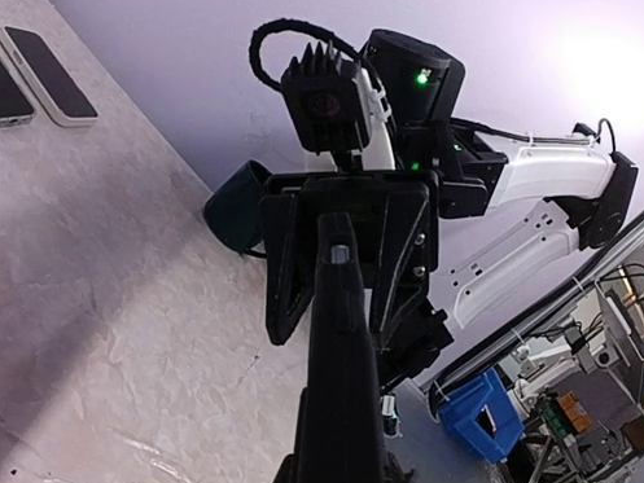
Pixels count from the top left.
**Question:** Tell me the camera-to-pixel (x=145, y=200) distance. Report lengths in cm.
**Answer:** about 45.6 cm

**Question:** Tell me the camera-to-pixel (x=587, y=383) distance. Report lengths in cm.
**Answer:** about 339.0 cm

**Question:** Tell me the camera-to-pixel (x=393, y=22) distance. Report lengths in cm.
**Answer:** about 62.6 cm

